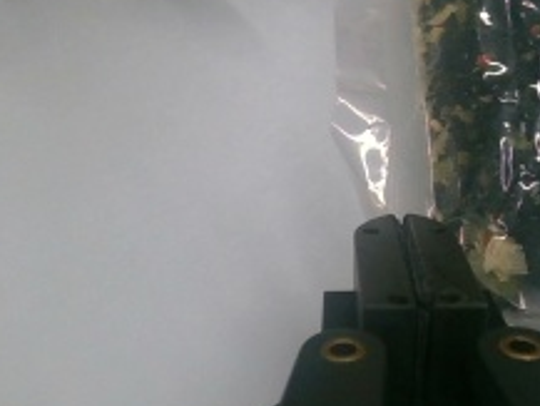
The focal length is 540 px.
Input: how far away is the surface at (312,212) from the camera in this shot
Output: 14.6 centimeters
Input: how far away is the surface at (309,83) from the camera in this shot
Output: 17.6 centimeters
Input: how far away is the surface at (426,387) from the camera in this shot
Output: 7.2 centimeters
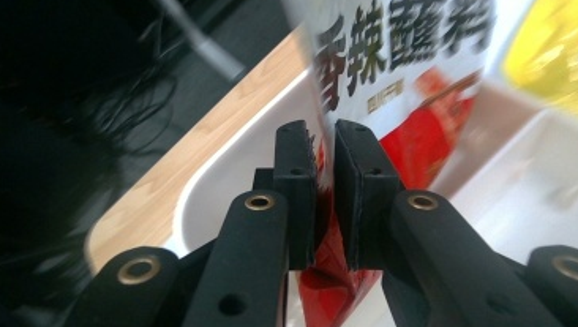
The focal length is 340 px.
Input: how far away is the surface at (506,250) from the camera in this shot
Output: 15.9 centimeters
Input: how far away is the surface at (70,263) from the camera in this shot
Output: 117.8 centimeters
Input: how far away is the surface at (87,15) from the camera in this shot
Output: 121.2 centimeters
